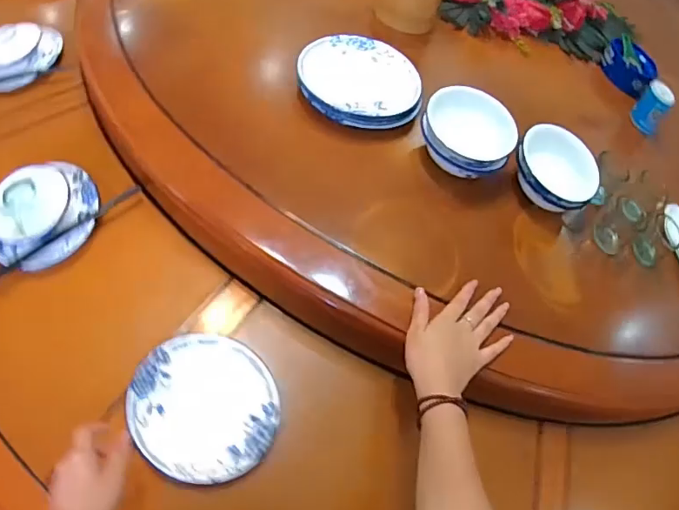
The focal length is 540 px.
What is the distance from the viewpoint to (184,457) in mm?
507

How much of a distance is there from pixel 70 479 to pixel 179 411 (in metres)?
0.161

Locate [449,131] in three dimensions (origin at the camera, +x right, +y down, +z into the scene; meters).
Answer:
(0.132, -0.145, 0.607)

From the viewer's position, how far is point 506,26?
0.831m

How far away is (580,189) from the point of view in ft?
2.051

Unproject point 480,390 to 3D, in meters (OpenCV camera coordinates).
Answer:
(0.156, 0.138, 0.549)

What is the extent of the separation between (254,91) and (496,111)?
307mm

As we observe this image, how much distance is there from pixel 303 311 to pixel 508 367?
0.774 feet

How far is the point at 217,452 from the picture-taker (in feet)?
1.690

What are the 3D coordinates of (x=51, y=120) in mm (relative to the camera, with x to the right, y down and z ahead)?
(-447, -238, 758)

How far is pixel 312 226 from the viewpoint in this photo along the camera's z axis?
0.596 metres

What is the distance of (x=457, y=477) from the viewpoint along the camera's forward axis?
38.8 cm

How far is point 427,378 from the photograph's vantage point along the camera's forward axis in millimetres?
494

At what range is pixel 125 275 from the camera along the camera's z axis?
0.593m

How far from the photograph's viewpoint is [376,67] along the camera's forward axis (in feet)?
2.296

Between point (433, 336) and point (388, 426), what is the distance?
0.123m

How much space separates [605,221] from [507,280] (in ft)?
0.692

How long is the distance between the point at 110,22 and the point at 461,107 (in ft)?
1.722
